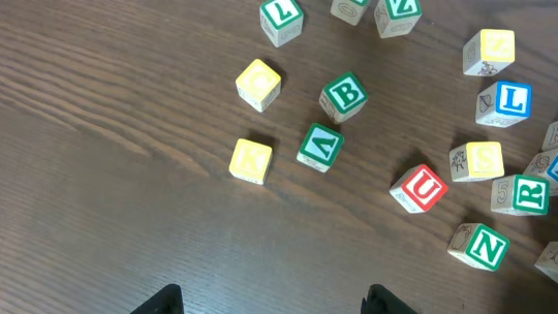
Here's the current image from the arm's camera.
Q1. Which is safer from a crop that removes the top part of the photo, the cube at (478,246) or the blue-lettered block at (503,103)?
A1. The cube.

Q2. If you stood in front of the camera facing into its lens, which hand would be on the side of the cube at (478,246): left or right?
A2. Left.

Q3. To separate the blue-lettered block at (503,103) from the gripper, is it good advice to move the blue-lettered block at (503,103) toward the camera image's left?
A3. No.

